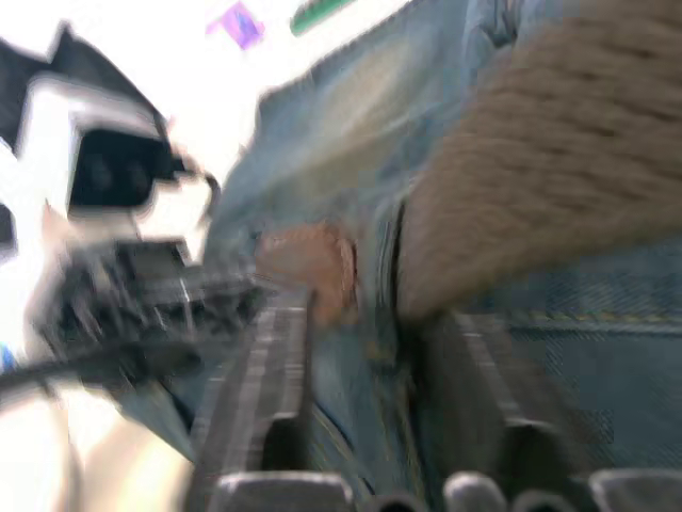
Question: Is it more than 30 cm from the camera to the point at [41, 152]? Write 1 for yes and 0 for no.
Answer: 0

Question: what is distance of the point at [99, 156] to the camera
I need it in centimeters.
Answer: About 15.7 cm

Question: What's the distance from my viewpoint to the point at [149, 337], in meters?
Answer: About 0.148 m

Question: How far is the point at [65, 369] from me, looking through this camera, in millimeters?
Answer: About 136 mm

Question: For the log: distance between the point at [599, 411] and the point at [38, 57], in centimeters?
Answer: About 106.7 cm

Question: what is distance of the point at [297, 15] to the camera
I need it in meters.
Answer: About 0.490 m

